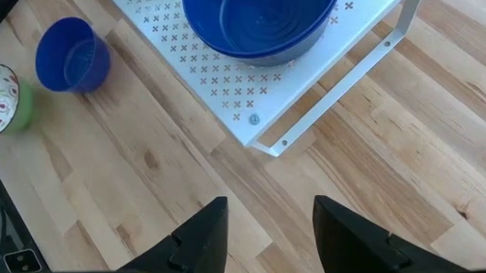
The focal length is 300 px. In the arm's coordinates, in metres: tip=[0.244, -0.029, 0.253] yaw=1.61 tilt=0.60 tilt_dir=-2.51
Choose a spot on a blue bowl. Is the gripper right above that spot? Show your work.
Blue bowl: at (259, 27)
Where the gripper would land: (334, 200)
Error right in the image ≈ -0.043 m
Error up in the image ≈ 0.146 m
Image right, in the arm's axes = (cos(yaw), sin(yaw)) = (cos(1.61), sin(1.61)) = (-0.039, 0.999)
Image up, in the arm's axes = (-sin(yaw), cos(yaw)) = (-0.999, -0.039)
Move = error right × image right + error up × image up = -0.043 × (-0.039, 0.999) + 0.146 × (-0.999, -0.039) = (-0.144, -0.049) m
Goal = tip + move = (0.244, -0.029) + (-0.144, -0.049) = (0.100, -0.078) m
Length of the move = √((-0.144)² + (-0.049)²) = 0.152 m
Lined up (within 0.02 m)? 0.152 ≥ 0.02, so no
